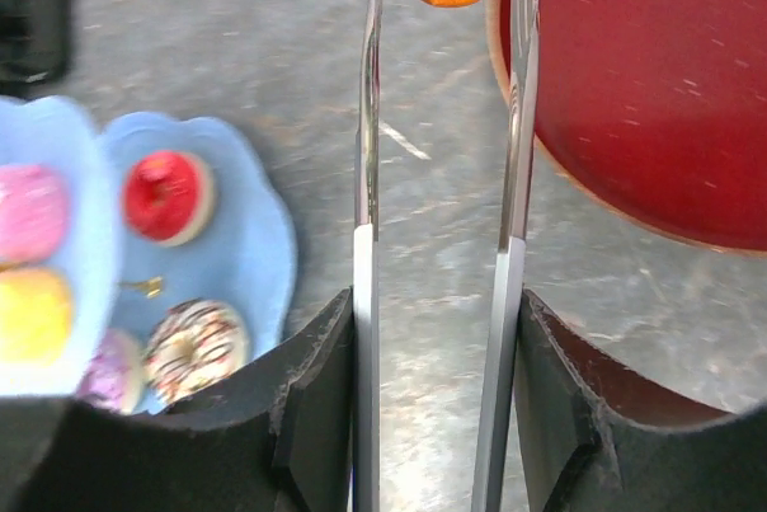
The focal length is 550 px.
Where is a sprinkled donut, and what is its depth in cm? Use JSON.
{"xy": [198, 344], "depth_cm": 34.2}
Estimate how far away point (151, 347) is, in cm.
35.6
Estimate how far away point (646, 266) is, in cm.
30.0
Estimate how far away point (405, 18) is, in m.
0.382
